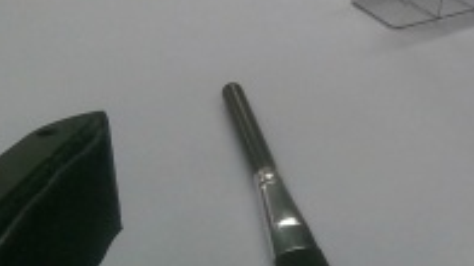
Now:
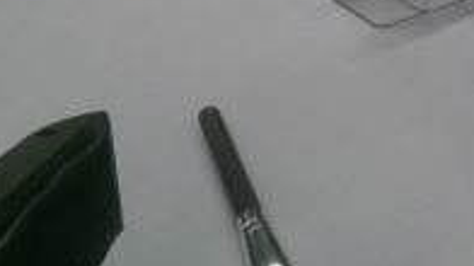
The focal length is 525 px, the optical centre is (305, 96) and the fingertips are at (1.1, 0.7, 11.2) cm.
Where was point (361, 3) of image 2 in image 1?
[379, 8]
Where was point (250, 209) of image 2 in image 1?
[266, 167]
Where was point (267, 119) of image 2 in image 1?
[285, 101]
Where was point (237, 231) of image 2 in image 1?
[254, 191]
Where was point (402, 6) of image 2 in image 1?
[418, 11]
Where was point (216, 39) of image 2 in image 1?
[239, 32]
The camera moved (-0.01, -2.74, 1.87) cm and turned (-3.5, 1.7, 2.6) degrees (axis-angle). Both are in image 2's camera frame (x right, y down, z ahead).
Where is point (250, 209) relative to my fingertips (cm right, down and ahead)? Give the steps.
In image 1: (266, 167)
Lens distortion: small
Without the rotation = (266, 167) rotated by (3.5, -1.7, -2.6) degrees = (253, 137)
Shift in y = 137 − 209 = -72 px
Pixels from centre = 137 − 96 = 41 px
Depth = (focal length × move down − pixels from centre × move ahead) / shift = (525 × (-2.74) − 41 × 1.87) / (-72) = (-1438.5 − 76.67) / (-72) = -1515.17 / (-72) = 21.0 cm
Right of the camera = (x − centre x) × depth / focal length = (250 − 305) × 21.0 / 525 = -2.2 cm
Down from the camera = (y − centre y) × depth / focal length = (209 − 96) × 21.0 / 525 = 4.5 cm
From the fingertips = (right, down, depth) − fingertips = (-2.2, 4.5, 21.0) − (1.1, 0.7, 11.2) = (-3.3, 3.8, 9.8) cm
Would the fingertips close on that exact spot? no
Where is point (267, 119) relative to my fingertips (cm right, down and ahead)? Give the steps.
In image 1: (285, 101)
Lens distortion: small
Without the rotation = (285, 101) rotated by (3.5, -1.7, -2.6) degrees = (269, 70)
Shift in y = 70 − 119 = -49 px
Pixels from centre = 70 − 96 = -26 px
Depth = (focal length × move down − pixels from centre × move ahead) / shift = (525 × (-2.74) − (-26) × 1.87) / (-49) = (-1438.5 − (-48.62)) / (-49) = -1389.88 / (-49) = 28.4 cm
Right of the camera = (x − centre x) × depth / focal length = (267 − 305) × 28.4 / 525 = -2.1 cm
Down from the camera = (y − centre y) × depth / focal length = (119 − 96) × 28.4 / 525 = 1.2 cm
From the fingertips = (right, down, depth) − fingertips = (-2.1, 1.2, 28.4) − (1.1, 0.7, 11.2) = (-3.2, 0.5, 17.2) cm
Would the fingertips close on that exact spot? no
